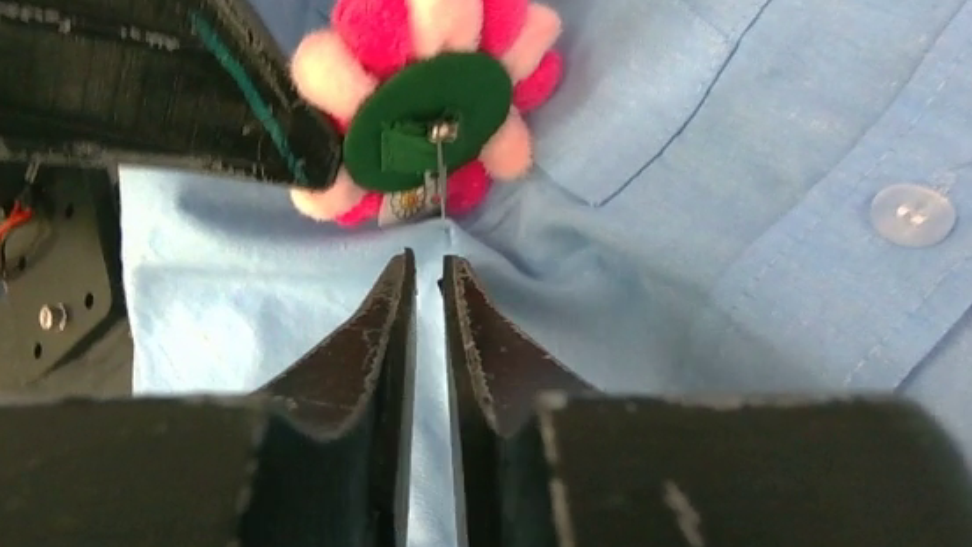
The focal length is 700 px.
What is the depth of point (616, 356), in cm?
13.8
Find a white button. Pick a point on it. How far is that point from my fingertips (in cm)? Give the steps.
Where the fingertips would meet: pixel (430, 271), depth ≈ 14.9 cm
White button: pixel (913, 215), depth ≈ 11.4 cm
Forward = object depth - fingertip depth = 11.4 - 14.9 = -3.5 cm
Right of the fingertips ≈ 8.0 cm
Down from the fingertips ≈ -1.4 cm
Distance = sqrt(forward^2 + right^2 + down^2) = sqrt((-3.5)^2 + 8.0^2 + (-1.4)^2) = 8.8 cm
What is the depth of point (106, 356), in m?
0.255
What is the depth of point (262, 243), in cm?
17.5
